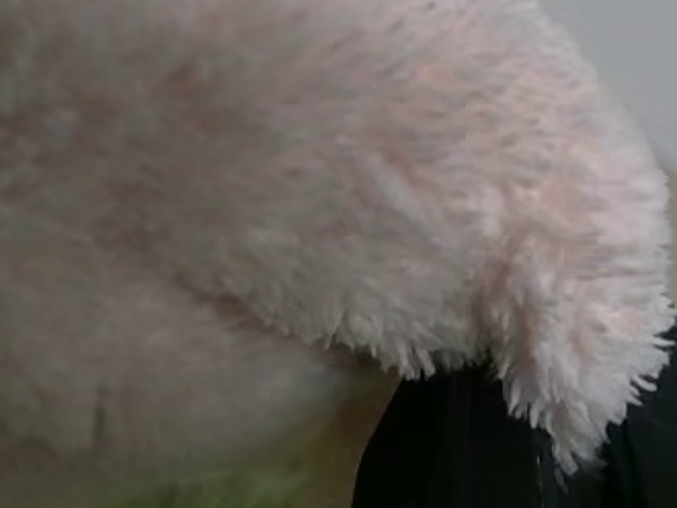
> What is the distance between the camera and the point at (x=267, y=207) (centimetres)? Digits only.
6.5
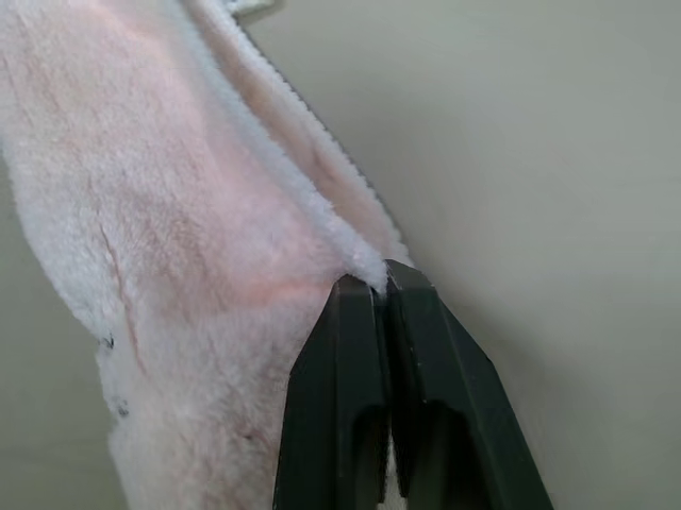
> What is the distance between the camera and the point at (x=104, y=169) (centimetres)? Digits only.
11.7
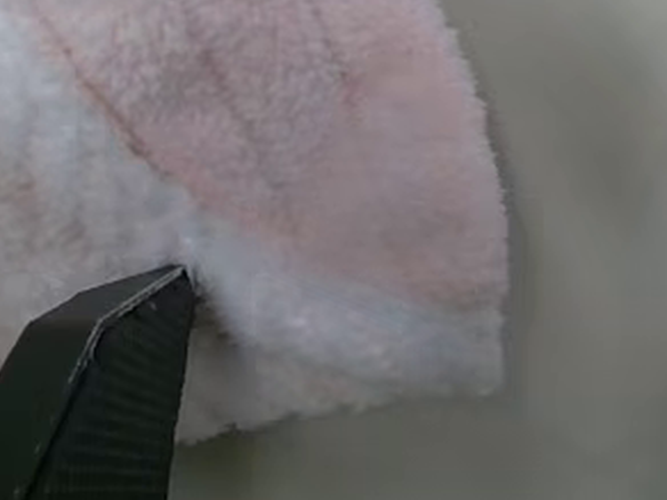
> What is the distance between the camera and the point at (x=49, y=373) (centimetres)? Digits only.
7.2
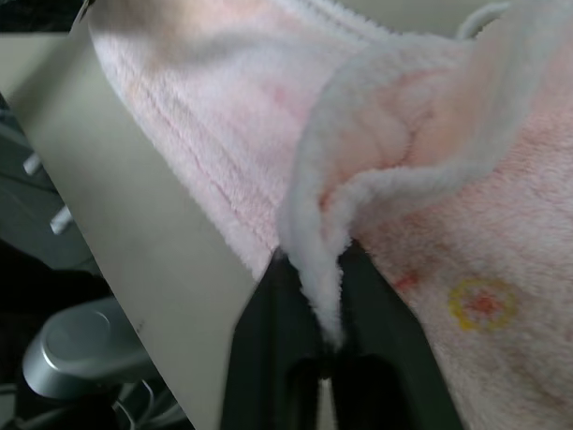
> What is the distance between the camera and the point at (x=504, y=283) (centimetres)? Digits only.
8.5
